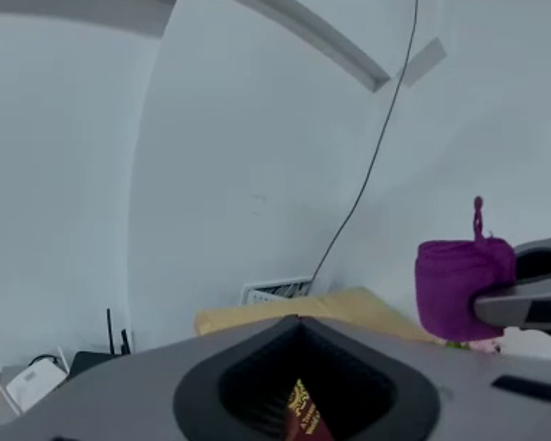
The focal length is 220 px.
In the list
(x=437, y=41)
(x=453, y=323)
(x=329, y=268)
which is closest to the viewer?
(x=453, y=323)

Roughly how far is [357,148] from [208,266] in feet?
2.039

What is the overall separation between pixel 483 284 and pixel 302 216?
59.6cm

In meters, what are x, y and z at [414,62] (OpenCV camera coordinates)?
(0.458, -0.532, 0.543)

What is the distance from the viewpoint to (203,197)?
0.522 metres

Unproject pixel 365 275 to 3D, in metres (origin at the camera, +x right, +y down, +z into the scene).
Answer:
(0.344, 0.217, 0.792)

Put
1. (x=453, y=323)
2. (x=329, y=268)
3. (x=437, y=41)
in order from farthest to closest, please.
(x=329, y=268) → (x=437, y=41) → (x=453, y=323)

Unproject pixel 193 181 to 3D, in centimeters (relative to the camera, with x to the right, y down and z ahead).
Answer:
(-19.4, -9.0, 49.5)

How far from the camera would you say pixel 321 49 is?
501 mm

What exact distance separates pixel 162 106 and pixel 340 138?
51.7 centimetres

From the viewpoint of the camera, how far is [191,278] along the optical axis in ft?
1.935

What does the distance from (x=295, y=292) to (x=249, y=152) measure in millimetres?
560

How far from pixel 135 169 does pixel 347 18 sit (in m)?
0.656

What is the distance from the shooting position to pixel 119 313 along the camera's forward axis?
0.584m

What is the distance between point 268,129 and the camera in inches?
20.92

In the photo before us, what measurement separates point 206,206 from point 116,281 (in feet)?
1.153

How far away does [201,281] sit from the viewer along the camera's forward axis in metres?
0.607

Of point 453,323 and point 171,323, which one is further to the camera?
point 171,323

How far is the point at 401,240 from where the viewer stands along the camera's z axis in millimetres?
679

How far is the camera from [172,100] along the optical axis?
40.3 cm

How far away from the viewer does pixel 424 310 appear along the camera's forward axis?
142 millimetres

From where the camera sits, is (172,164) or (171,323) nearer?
(172,164)

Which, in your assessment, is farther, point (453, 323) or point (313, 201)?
point (313, 201)
